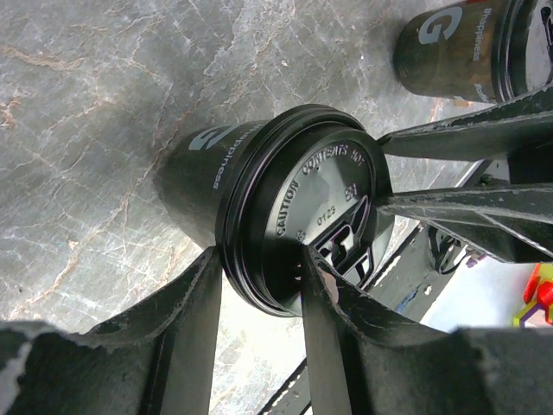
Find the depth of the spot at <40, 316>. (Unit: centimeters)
18.3 centimeters

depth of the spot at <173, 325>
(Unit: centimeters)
7.4 centimeters

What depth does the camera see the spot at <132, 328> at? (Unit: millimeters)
72 millimeters

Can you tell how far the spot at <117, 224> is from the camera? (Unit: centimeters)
19.9 centimeters

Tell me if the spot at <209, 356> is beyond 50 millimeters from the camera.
yes

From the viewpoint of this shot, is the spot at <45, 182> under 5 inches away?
no

